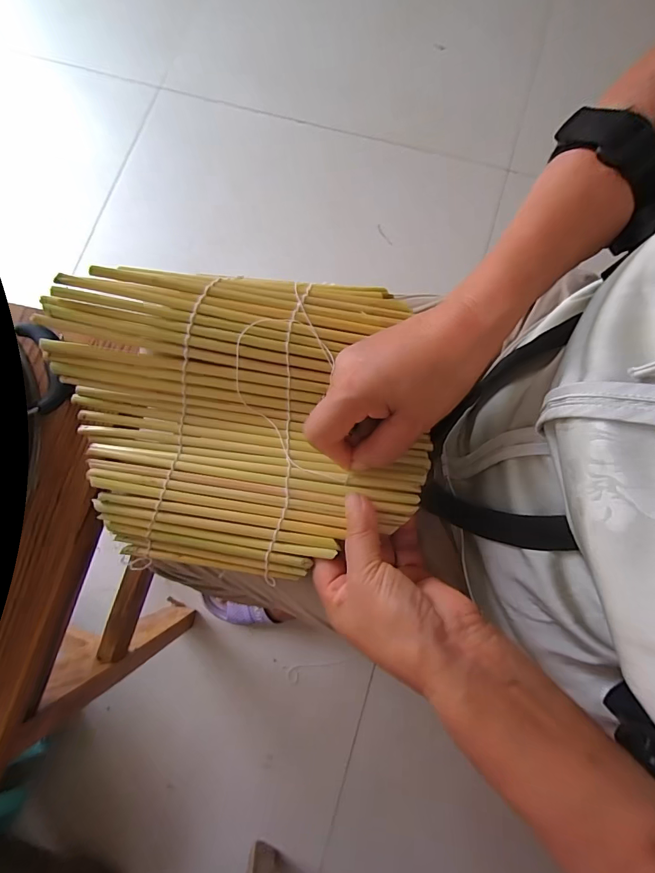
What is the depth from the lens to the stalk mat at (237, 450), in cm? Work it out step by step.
Edges: (39, 316), (407, 316)
True size across the view ≈ 26.7 cm
Apparent size = 407 - 39 = 368 px
Focal length ≈ 400 px
Distance from the camera = focal length * true size / apparent size = 400 * 26.7 / 368 = 29.0 cm
